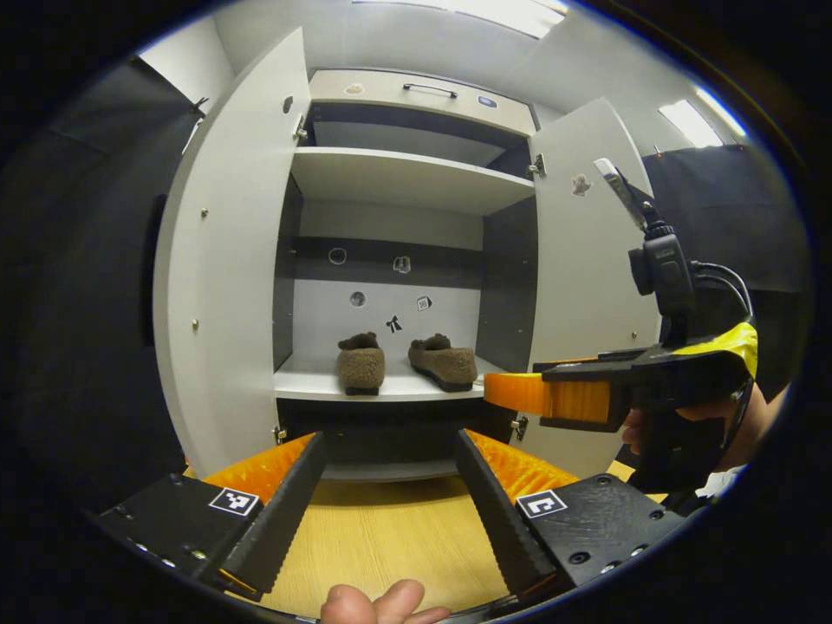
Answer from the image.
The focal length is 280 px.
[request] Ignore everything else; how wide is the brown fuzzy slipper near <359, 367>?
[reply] 8.0 centimeters.
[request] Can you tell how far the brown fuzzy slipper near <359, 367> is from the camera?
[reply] 42.1 centimeters.
